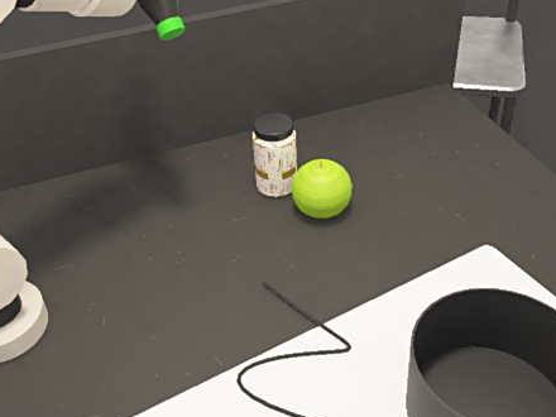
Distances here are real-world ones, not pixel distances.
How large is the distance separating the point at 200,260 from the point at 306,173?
185 mm

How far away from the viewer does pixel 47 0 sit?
0.620 m

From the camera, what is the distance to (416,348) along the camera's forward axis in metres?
0.699

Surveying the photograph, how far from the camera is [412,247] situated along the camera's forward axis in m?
0.891

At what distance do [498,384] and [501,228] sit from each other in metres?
0.259

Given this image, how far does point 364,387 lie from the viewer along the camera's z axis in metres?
0.729

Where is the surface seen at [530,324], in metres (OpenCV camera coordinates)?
(0.263, 0.121, 0.709)

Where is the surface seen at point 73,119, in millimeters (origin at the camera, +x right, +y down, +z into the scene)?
(-308, -134, 995)

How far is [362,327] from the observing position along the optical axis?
79.1 cm

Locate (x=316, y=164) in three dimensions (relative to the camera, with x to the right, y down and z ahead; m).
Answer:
(0.052, -0.059, 0.912)

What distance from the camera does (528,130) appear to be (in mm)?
2342

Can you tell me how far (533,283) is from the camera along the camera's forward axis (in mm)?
833

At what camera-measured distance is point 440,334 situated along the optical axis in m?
0.731

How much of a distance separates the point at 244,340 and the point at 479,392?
0.865 feet

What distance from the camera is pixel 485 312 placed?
0.723m
